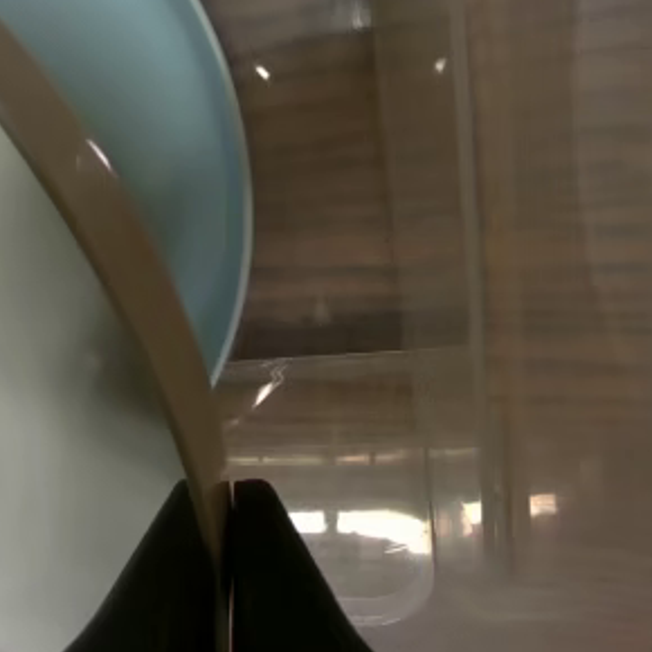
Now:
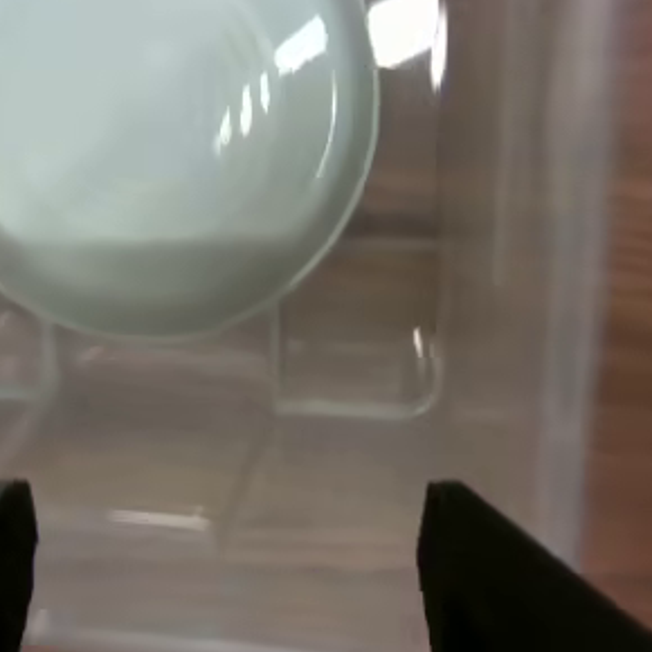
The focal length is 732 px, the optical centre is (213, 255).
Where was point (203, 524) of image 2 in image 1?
out of view
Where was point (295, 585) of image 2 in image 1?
out of view
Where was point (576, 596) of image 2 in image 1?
on the gripper
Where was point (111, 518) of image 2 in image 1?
out of view
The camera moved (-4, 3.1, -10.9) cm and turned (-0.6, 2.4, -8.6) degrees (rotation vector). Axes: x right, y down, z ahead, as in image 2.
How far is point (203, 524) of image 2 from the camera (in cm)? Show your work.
In image 1: out of view, so can't triangulate
Estimated depth ≈ 34.5 cm
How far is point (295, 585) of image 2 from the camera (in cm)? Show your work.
In image 1: out of view, so can't triangulate
Estimated depth ≈ 34.1 cm
